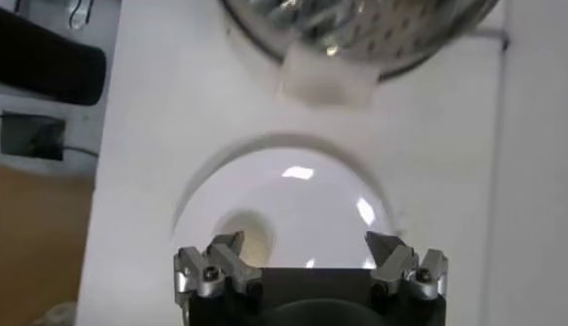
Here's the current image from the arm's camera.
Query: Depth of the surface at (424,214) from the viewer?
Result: 47.6 cm.
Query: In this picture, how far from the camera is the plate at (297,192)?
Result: 45.3 cm.
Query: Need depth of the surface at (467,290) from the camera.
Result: 47.8 cm.
